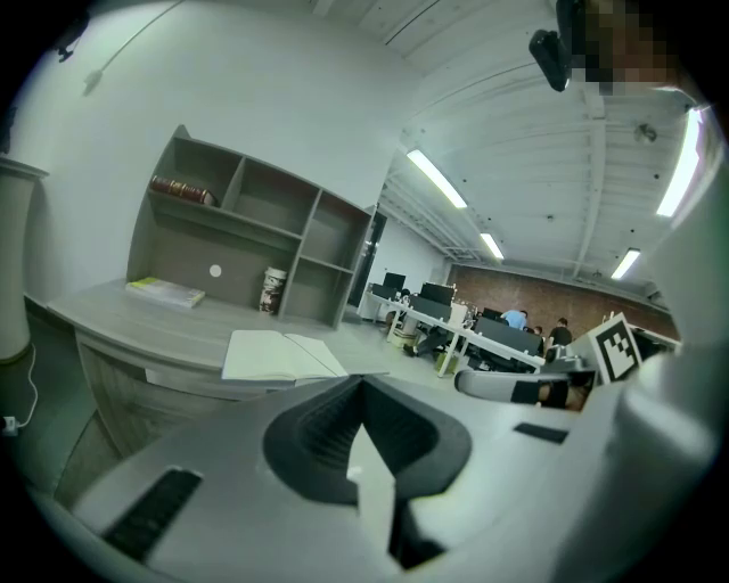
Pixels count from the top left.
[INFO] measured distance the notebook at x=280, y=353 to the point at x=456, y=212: 3780 millimeters.
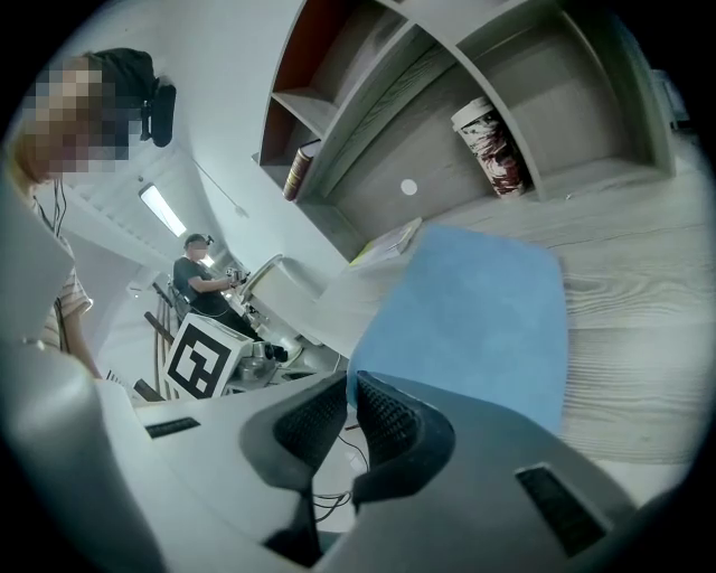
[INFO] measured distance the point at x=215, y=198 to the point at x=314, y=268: 1579 millimeters.
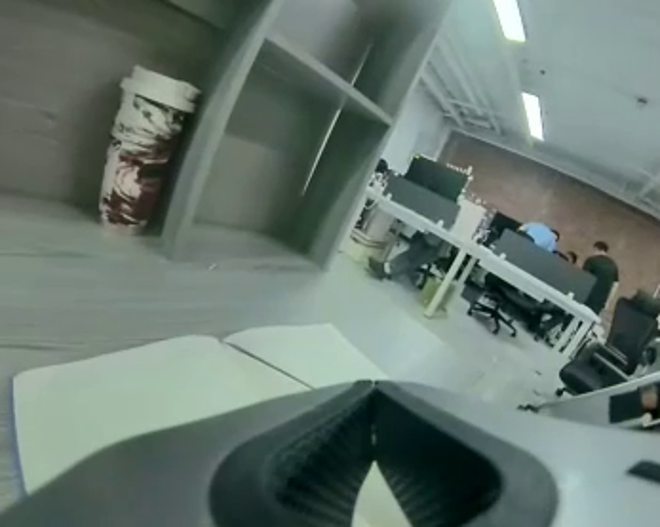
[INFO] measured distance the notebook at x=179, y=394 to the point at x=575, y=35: 3302 millimeters.
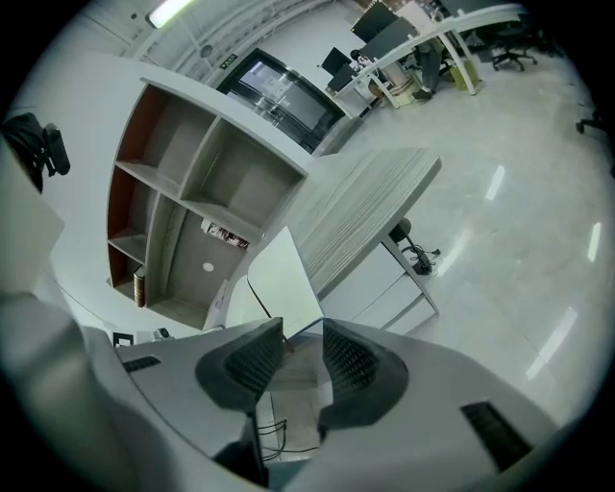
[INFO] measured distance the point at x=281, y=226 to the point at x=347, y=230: 215 millimeters.
